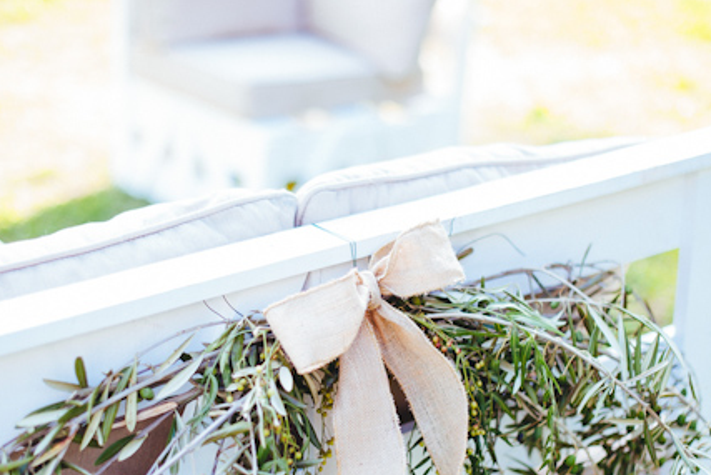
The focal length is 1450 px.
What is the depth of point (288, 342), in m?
1.657
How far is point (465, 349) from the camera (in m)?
1.823
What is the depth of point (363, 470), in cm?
173.4
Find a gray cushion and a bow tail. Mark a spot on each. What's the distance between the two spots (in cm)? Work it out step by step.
Gray cushion: at (430, 174), depth ~ 198.4 cm
Bow tail: at (432, 402), depth ~ 177.3 cm
Gap across the image ~ 29.8 cm
Depth gap = 198.4 - 177.3 = 21.1 cm
Distance = sqrt(gap across the image**2 + depth gap**2) = sqrt(29.8**2 + 21.1**2) = 36.5 cm
